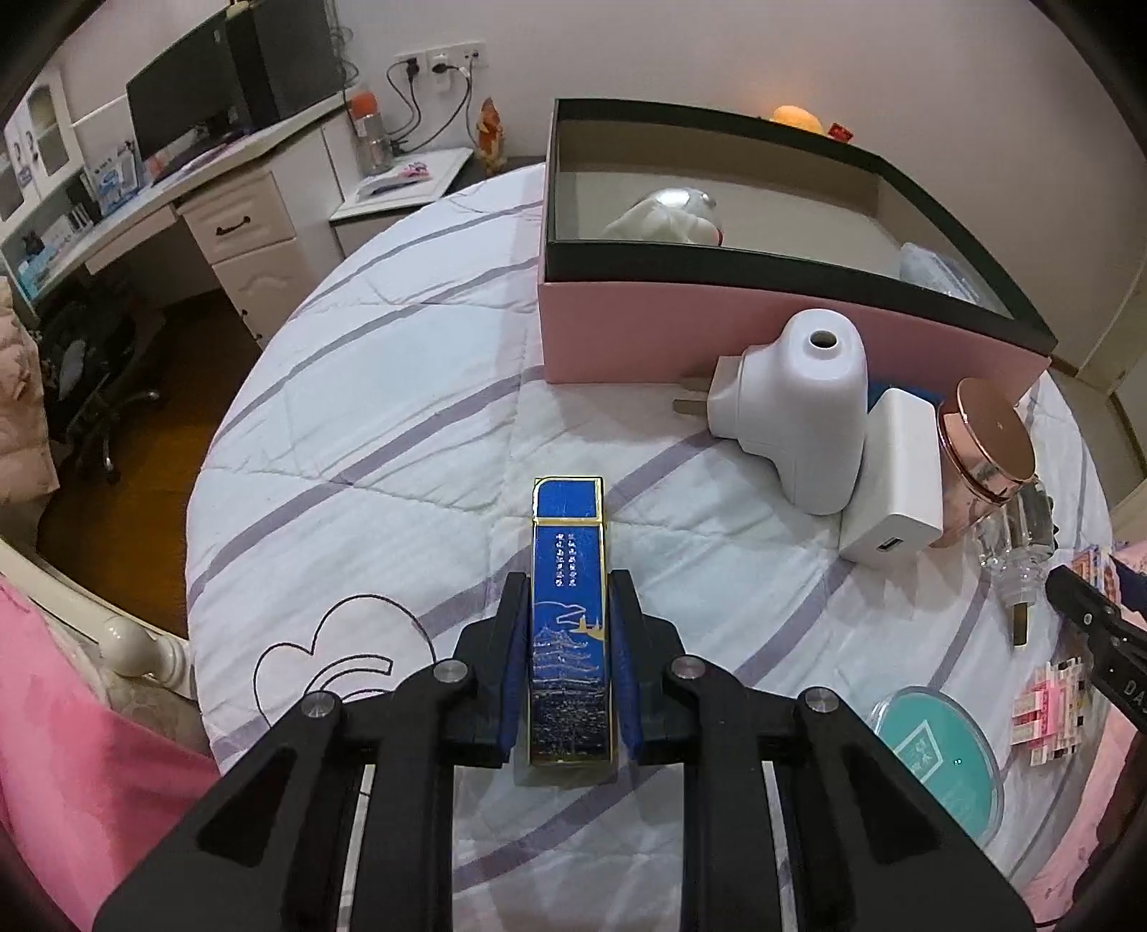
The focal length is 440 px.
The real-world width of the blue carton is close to 18 mm.
